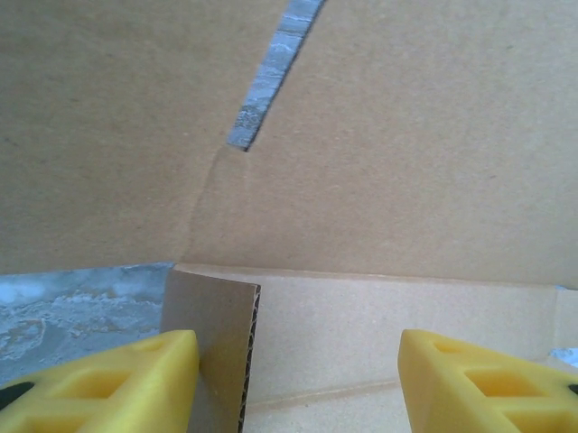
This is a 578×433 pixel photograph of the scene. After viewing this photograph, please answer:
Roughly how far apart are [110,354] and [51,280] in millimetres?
151

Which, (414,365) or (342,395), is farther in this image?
(342,395)

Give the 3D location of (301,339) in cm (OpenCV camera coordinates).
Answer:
(0.3, 5.0, 14.6)

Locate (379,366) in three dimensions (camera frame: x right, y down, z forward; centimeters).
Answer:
(4.1, 7.1, 16.7)

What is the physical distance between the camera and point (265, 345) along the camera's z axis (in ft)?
0.44

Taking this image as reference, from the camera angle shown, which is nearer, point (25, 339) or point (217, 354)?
point (217, 354)

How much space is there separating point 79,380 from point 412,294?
0.512ft

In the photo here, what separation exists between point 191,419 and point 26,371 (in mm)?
128

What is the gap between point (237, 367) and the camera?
82 mm

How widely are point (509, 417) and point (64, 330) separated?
0.663 feet

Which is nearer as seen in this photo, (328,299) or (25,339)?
(328,299)

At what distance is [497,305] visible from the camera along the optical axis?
0.23 metres

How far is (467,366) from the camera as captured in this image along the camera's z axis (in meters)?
0.07

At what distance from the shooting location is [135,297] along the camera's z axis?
0.20 m

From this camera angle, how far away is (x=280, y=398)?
13.5cm

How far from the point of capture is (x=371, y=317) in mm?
169

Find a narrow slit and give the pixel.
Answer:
(271, 77)

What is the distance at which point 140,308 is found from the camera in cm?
20.1
